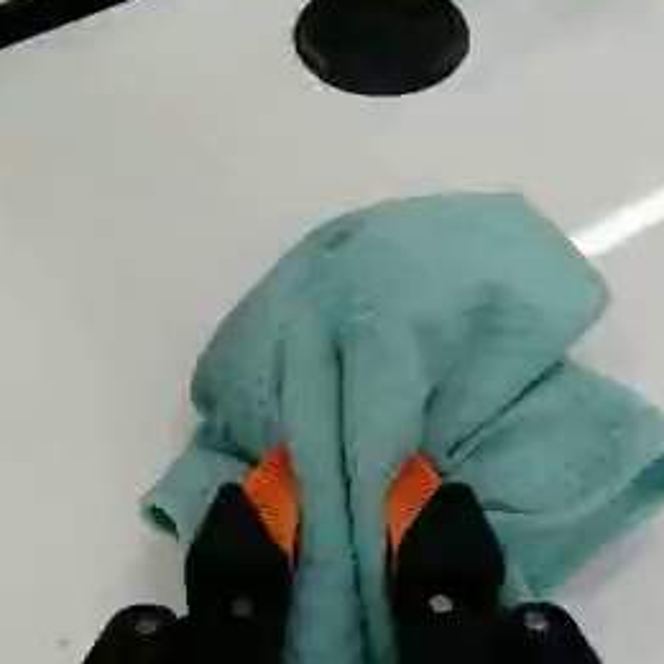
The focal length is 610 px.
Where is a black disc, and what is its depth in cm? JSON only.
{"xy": [379, 34], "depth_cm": 31.5}
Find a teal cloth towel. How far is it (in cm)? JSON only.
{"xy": [412, 328], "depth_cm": 15.8}
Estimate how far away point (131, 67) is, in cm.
30.6
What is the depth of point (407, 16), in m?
0.320
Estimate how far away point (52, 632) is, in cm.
19.4
